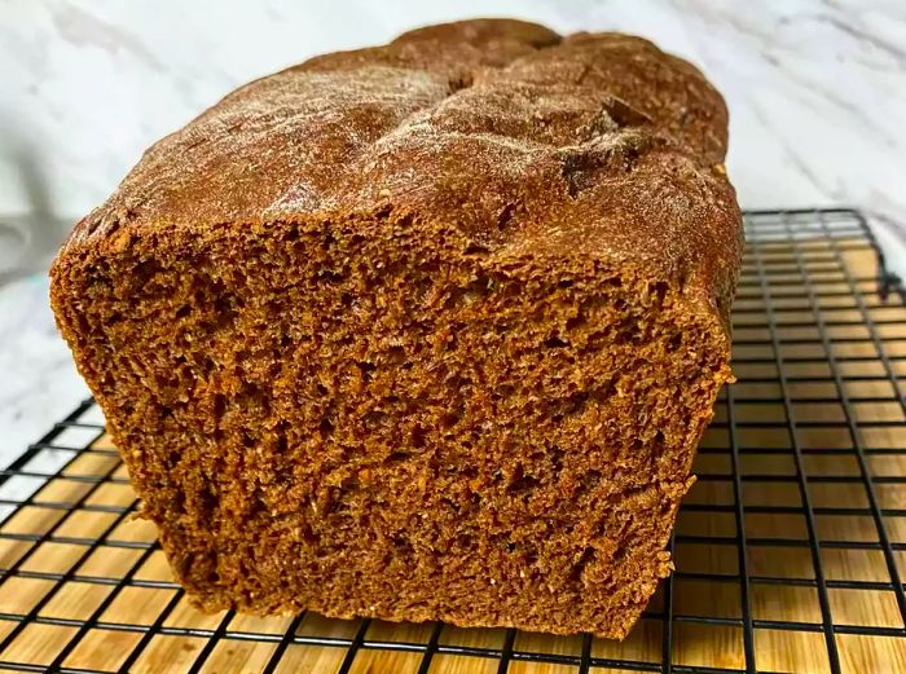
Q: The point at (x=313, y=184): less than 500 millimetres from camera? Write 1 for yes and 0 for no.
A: 1
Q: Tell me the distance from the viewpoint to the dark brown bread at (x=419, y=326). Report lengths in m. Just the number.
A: 0.242
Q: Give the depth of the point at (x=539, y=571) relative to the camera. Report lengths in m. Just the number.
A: 0.264
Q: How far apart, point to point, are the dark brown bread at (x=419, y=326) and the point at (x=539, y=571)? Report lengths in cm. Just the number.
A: 5.3
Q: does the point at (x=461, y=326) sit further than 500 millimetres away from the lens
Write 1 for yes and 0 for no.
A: 0
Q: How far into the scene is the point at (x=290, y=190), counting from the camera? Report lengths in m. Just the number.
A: 0.241
